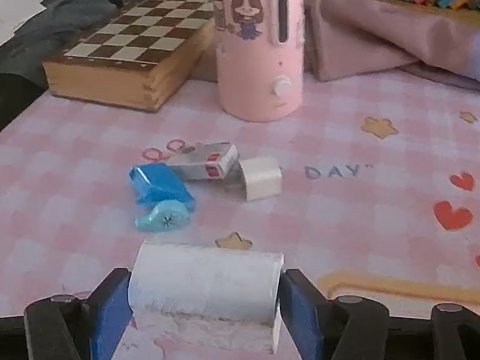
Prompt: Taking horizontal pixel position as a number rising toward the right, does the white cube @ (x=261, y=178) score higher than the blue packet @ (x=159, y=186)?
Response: yes

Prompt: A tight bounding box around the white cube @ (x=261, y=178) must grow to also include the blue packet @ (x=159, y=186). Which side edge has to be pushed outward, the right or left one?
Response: left

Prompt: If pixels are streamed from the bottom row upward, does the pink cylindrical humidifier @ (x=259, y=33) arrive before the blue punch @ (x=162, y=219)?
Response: no

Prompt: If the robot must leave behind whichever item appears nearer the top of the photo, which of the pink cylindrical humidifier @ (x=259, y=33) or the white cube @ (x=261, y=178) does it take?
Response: the white cube

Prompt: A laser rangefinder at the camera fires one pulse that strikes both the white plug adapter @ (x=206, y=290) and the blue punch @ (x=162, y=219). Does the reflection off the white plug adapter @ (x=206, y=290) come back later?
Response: no

